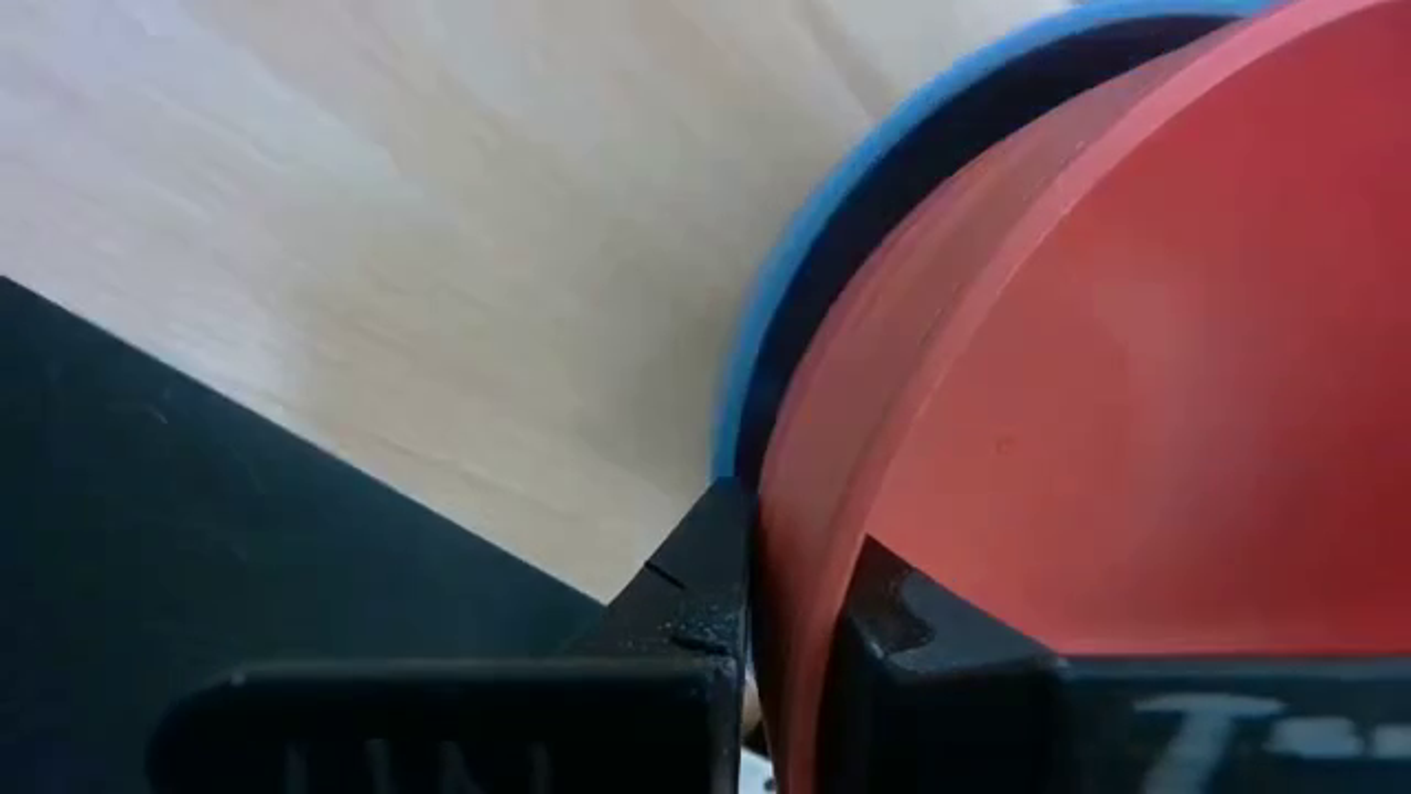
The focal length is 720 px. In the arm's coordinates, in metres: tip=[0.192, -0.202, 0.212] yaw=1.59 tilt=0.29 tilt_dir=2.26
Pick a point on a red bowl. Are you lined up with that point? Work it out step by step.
Red bowl: pixel (1103, 420)
Spot straight below the gripper: (677, 417)
Gap right in the image ≈ 0.067 m
Gap up in the image ≈ 0.011 m
Image right, in the arm's axes = (cos(yaw), sin(yaw)) = (cos(1.59), sin(1.59)) = (-0.019, 1.000)
Image up, in the arm's axes = (-sin(yaw), cos(yaw)) = (-1.000, -0.019)
Move = gap right * image right + gap up * image up = 0.067 * (-0.019, 1.000) + 0.011 * (-1.000, -0.019) = (-0.012, 0.067) m
New position = tip + move = (0.192, -0.202) + (-0.012, 0.067) = (0.180, -0.135) m
Distance to move = sqrt((-0.012)^2 + 0.067^2) = 0.068 m
Lined up (within 0.02 m)? 0.068 >= 0.02, so no
